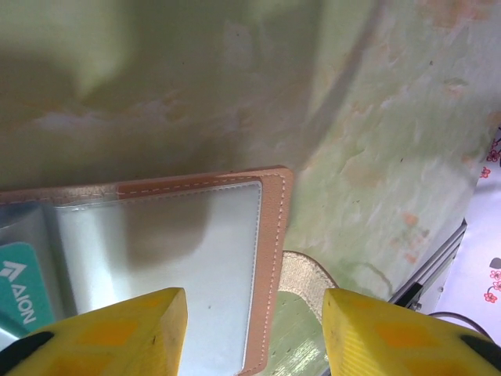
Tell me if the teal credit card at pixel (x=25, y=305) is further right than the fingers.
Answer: no
